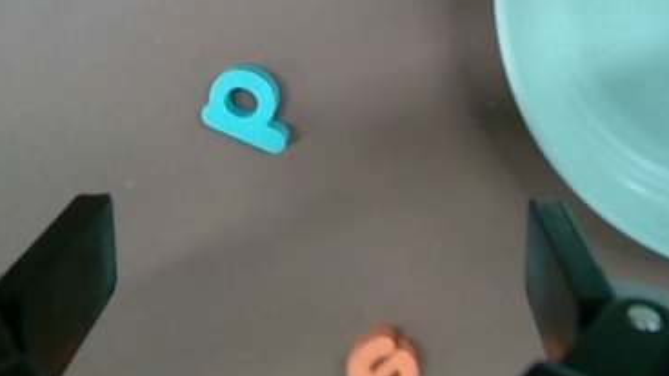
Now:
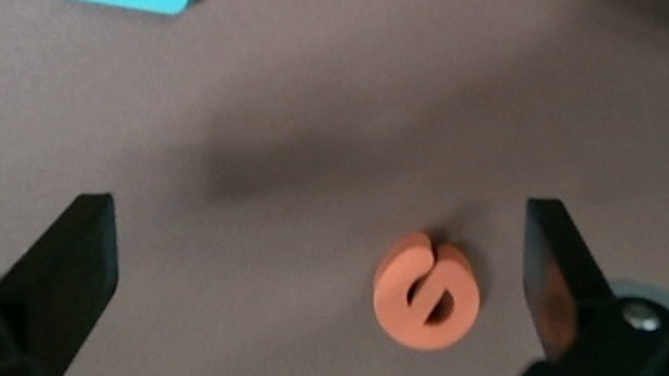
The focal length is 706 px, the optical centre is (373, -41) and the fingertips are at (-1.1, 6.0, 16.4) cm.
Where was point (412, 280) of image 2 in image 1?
[376, 358]
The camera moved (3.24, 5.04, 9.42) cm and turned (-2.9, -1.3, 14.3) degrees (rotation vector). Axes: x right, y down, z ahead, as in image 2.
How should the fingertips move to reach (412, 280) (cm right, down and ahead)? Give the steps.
Same point in image 1: (376, 358)
Lens distortion: small
Corrected for the turn = (376, 358) rotated by (2.9, 1.3, -14.3) degrees = (483, 299)
Shift in x = 483 − 412 = 71 px
Pixels from centre = 483 − 373 = 110 px
Depth = (focal length × move right − pixels from centre × move ahead) / shift = (706 × 3.24 − 110 × 9.42) / 71 = (2287.44 − 1036.2) / 71 = 1251.24 / 71 = 17.6 cm
Right of the camera = (x − centre x) × depth / focal length = (412 − 373) × 17.6 / 706 = 1.0 cm
Down from the camera = (y − centre y) × depth / focal length = (280 − (-41)) × 17.6 / 706 = 8.0 cm
Offset = (right, down, depth) − fingertips = (1.0, 8.0, 17.6) − (-1.1, 6.0, 16.4) = (2.1, 2.0, 1.2) cm
Would the fingertips close on that exact spot? no
